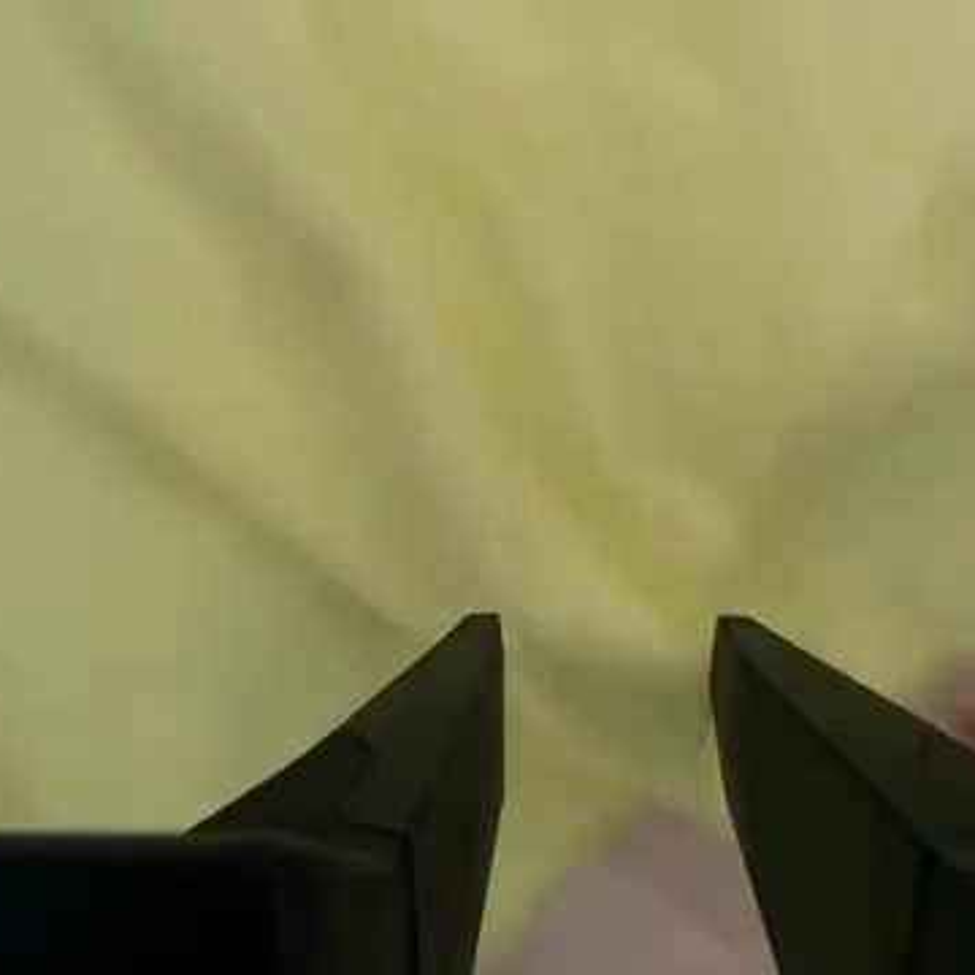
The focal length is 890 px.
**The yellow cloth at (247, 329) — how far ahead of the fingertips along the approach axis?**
Around 57 mm to go.

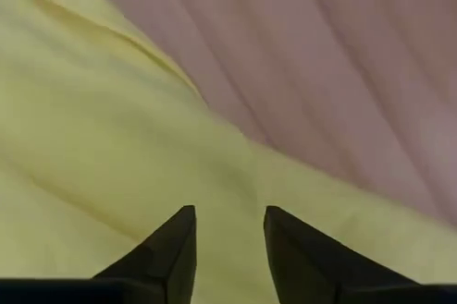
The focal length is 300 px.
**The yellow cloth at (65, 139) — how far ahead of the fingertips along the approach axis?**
Around 43 mm to go.

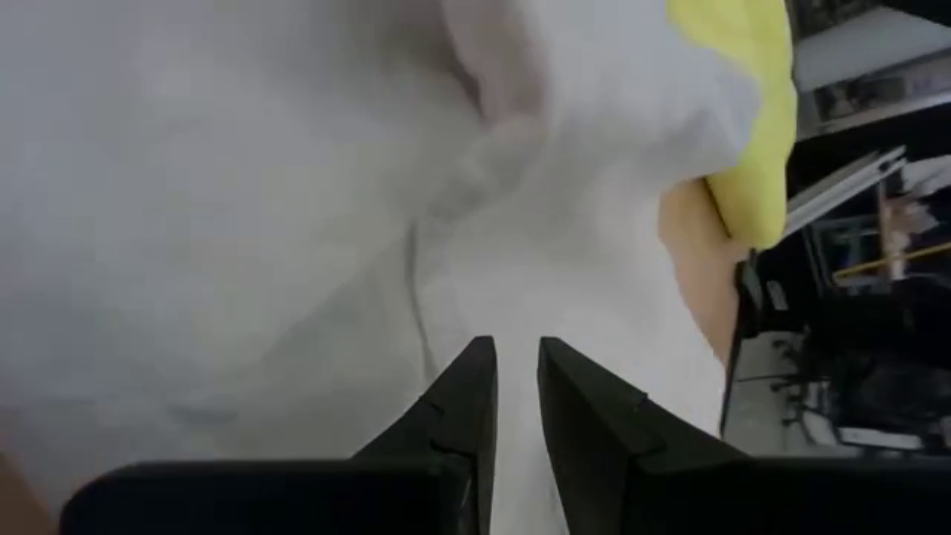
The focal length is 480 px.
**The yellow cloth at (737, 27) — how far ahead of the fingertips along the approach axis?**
Around 237 mm to go.

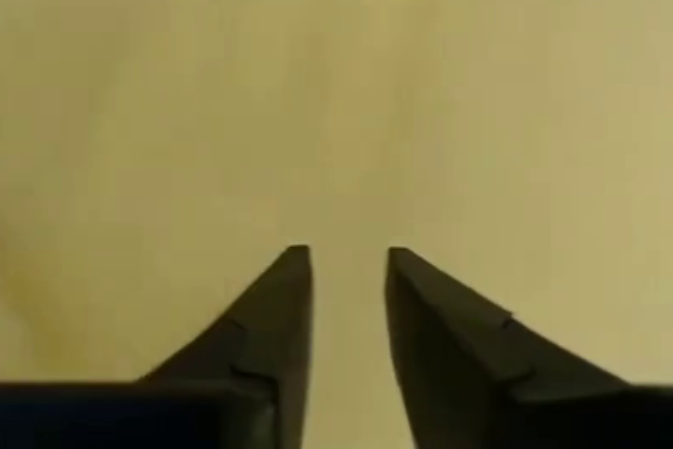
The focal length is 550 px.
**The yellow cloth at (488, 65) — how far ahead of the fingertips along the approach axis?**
Around 61 mm to go.

